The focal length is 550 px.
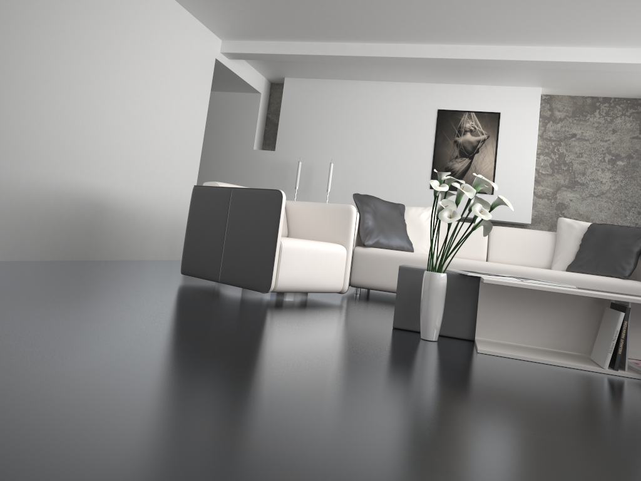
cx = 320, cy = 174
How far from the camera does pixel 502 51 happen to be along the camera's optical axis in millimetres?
5436

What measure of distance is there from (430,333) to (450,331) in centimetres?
23

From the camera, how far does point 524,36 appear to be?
16.9 ft

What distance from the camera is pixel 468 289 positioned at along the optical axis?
2715mm

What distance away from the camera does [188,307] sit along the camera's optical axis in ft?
8.67

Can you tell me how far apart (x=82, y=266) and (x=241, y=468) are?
3.38 meters

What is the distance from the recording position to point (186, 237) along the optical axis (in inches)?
148

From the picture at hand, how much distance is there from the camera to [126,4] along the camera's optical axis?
4.62 meters

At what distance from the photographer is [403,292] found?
2787mm

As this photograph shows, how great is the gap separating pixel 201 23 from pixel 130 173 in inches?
75.0

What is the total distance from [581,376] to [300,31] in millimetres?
4426

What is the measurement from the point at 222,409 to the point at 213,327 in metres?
1.00

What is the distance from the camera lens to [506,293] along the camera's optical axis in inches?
104

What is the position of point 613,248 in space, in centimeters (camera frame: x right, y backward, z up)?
(221, -417, -56)

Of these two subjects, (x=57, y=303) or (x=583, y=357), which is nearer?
(x=57, y=303)

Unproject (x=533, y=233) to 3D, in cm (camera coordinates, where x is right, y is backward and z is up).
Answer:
(182, -472, -50)

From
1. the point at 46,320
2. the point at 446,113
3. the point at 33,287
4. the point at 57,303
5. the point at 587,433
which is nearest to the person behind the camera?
the point at 587,433

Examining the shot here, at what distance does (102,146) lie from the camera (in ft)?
14.8

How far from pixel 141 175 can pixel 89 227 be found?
781mm

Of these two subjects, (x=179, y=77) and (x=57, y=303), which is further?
(x=179, y=77)

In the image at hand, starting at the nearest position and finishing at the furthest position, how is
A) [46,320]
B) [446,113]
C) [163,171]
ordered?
[46,320] → [163,171] → [446,113]

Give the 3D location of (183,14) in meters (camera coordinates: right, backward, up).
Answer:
(-1.37, -5.48, 1.59)

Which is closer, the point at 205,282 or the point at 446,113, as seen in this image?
the point at 205,282
